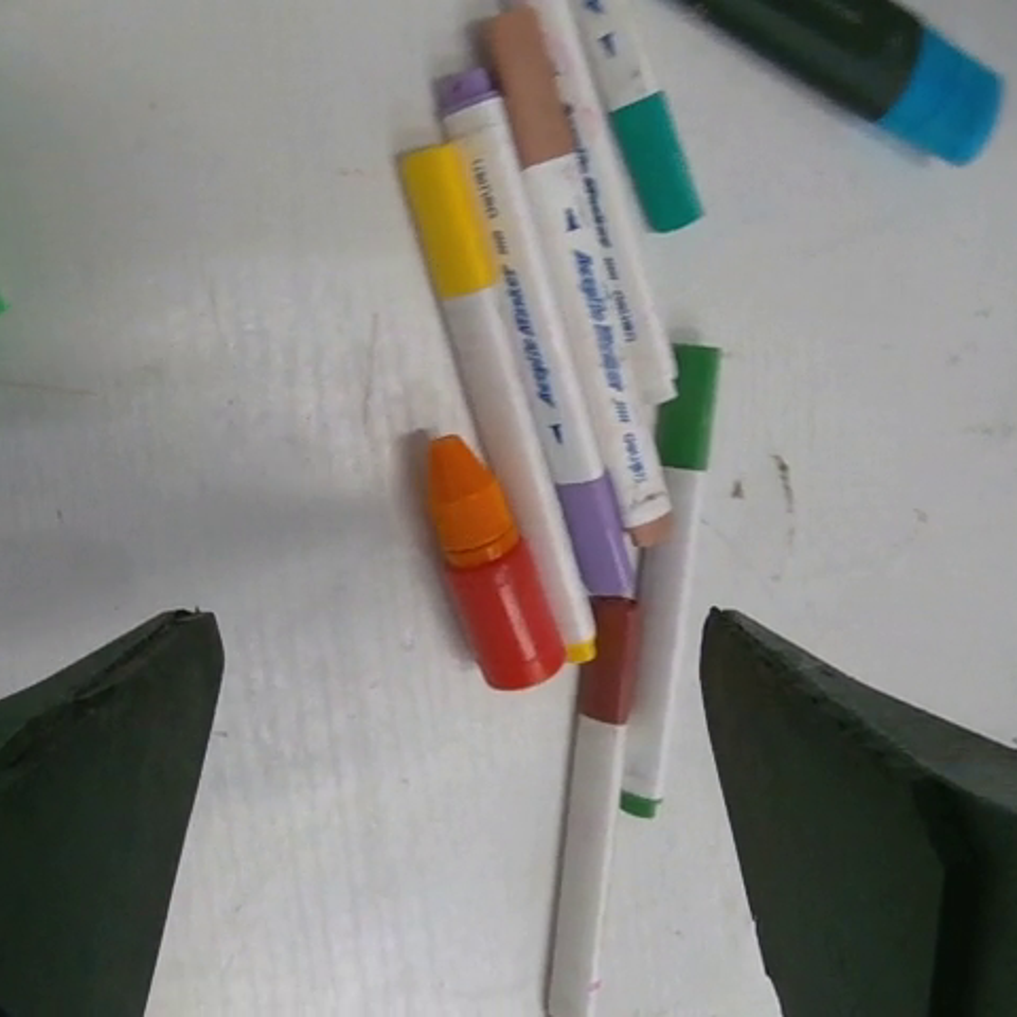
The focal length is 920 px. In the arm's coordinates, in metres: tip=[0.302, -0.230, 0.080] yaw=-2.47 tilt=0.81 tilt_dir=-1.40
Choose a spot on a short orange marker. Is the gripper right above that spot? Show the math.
Short orange marker: at (494, 581)
Spot straight below the gripper: (344, 559)
Gap right in the image ≈ 0.029 m
Gap up in the image ≈ -0.004 m
Image right, in the arm's axes = (cos(yaw), sin(yaw)) = (cos(-2.47), sin(-2.47)) = (-0.783, -0.622)
Image up, in the arm's axes = (-sin(yaw), cos(yaw)) = (0.622, -0.783)
Move = gap right × image right + gap up × image up = 0.029 × (-0.783, -0.622) + (-0.004) × (0.622, -0.783) = (-0.025, -0.015) m
New position = tip + move = (0.302, -0.230) + (-0.025, -0.015) = (0.277, -0.245) m
Distance to move = √((-0.025)² + (-0.015)²) = 0.029 m
Lined up (within 0.02 m)? 0.029 ≥ 0.02, so no
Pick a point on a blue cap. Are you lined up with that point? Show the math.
Blue cap: at (950, 104)
Spot straight below the gripper: (344, 559)
Gap right in the image ≈ 0.154 m
Gap up in the image ≈ 0.105 m
Image right, in the arm's axes = (cos(yaw), sin(yaw)) = (cos(-2.47), sin(-2.47)) = (-0.783, -0.622)
Image up, in the arm's axes = (-sin(yaw), cos(yaw)) = (0.622, -0.783)
Move = gap right × image right + gap up × image up = 0.154 × (-0.783, -0.622) + 0.105 × (0.622, -0.783) = (-0.055, -0.178) m
New position = tip + move = (0.302, -0.230) + (-0.055, -0.178) = (0.247, -0.408) m
Distance to move = √((-0.055)² + (-0.178)²) = 0.186 m
Lined up (within 0.02 m)? 0.186 ≥ 0.02, so no
